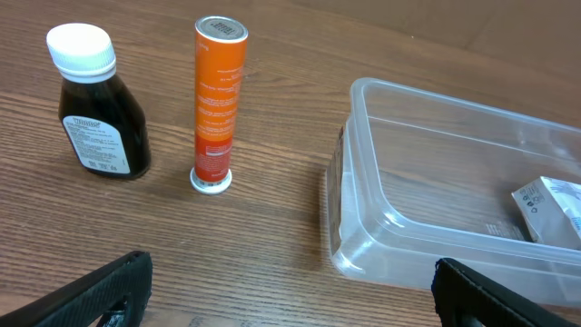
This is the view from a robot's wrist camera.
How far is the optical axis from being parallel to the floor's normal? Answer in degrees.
42°
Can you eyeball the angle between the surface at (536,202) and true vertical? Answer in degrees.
1°
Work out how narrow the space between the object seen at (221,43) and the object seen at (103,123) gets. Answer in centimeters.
3.2 cm
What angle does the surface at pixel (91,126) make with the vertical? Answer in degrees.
0°
